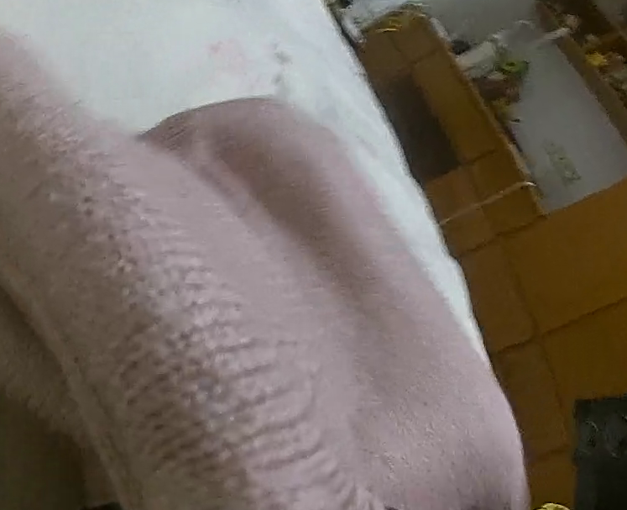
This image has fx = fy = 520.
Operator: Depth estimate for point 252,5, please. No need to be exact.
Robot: Maybe 54 cm.
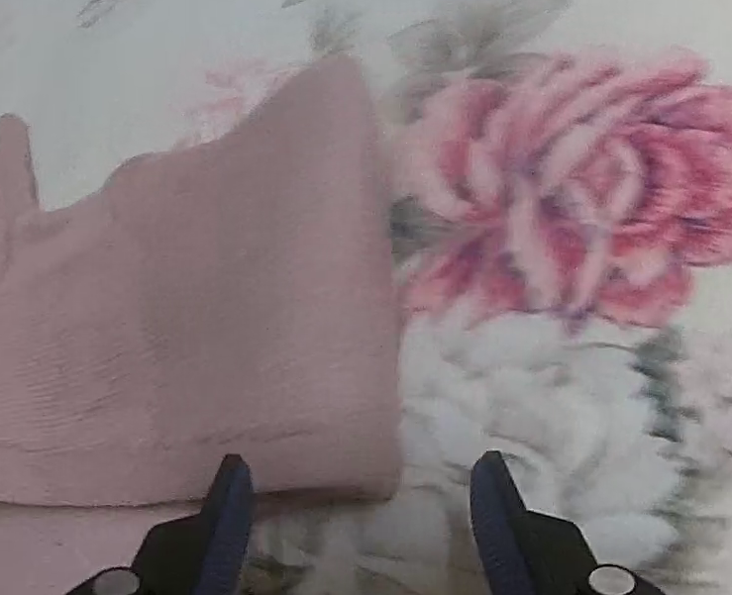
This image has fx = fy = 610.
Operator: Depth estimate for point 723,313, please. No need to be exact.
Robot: Maybe 14 cm.
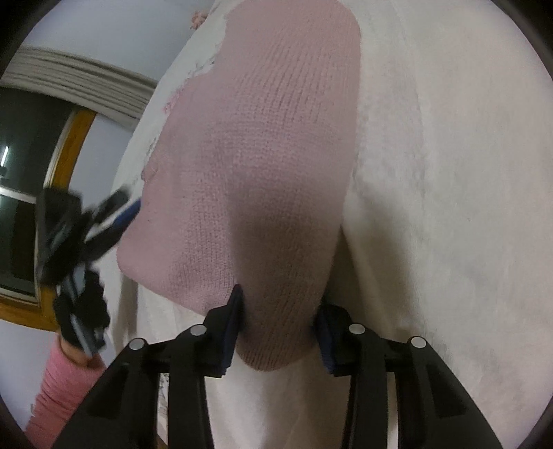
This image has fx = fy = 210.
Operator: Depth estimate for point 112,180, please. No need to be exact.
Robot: Maybe 95 cm.
